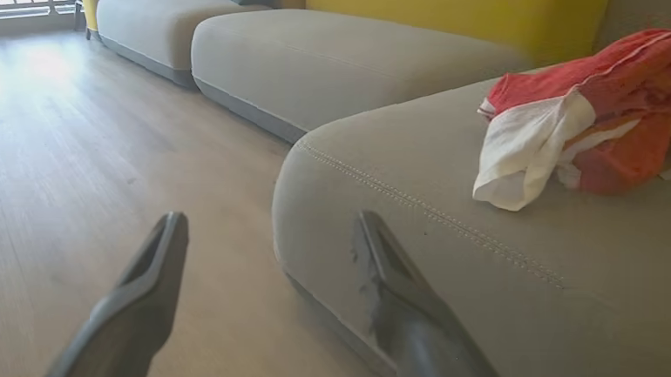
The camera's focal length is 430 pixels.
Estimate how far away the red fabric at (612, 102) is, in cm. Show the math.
True span ≈ 13.6 cm
Endpoints: (597, 54), (639, 183)
Apparent span = √((639 − 597)² + (183 − 54)²) = 136 px
Distance = focal length × true span ÷ apparent span = 430 × 13.6 ÷ 136 = 43.0 cm
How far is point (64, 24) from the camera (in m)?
3.08
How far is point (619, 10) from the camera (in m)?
1.20
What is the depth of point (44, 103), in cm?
173.4
